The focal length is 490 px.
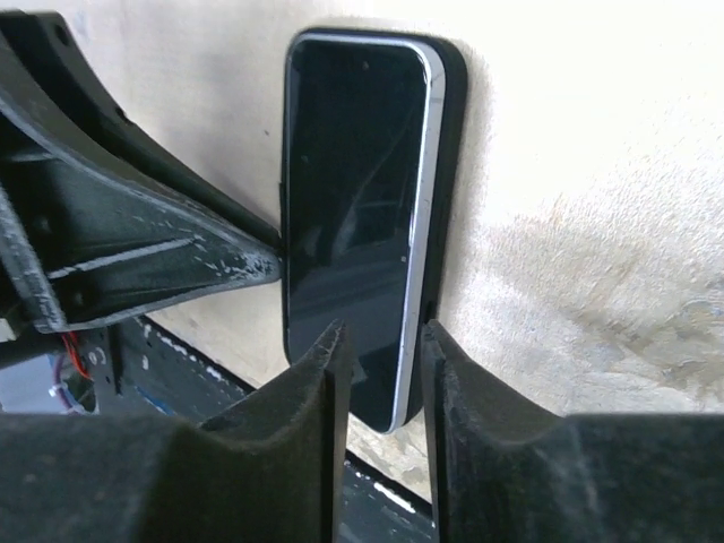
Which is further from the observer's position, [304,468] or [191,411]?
[191,411]

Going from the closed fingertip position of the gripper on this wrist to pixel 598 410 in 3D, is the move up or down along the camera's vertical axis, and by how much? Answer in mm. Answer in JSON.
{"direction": "down", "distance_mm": 28}

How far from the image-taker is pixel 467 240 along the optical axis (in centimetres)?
17.2

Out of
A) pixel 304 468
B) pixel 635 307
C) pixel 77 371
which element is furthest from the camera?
pixel 77 371

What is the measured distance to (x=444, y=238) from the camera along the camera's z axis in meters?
0.175

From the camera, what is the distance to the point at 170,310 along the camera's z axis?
1.068 feet

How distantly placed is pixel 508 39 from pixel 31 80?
0.480 feet

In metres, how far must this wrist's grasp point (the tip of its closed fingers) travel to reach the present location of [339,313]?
0.053

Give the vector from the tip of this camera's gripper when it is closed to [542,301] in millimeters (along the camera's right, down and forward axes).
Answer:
(53, -8, 11)

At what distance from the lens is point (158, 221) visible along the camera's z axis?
181 mm

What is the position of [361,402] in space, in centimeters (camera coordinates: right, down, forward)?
(0.0, 5.4, 20.3)

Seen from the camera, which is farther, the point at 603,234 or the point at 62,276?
the point at 62,276

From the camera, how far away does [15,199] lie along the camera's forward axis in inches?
6.27

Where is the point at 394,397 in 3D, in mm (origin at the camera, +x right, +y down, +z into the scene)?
(13, 49, 190)

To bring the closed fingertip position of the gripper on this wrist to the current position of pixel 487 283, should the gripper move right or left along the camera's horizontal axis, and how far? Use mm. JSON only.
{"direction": "right", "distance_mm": 37}

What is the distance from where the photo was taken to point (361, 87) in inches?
6.44

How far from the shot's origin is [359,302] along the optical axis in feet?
0.623

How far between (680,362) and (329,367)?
106 mm

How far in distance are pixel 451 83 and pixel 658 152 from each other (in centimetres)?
6.2

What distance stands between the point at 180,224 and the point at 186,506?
0.156 m

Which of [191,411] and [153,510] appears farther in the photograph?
[191,411]

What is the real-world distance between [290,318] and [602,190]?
140mm

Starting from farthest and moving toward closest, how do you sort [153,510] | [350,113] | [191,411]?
[191,411] > [350,113] > [153,510]

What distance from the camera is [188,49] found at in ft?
0.792

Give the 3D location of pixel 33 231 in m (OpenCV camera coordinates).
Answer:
(-0.107, -0.013, 0.166)

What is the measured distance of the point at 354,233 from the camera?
0.597 ft

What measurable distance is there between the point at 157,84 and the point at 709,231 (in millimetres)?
259
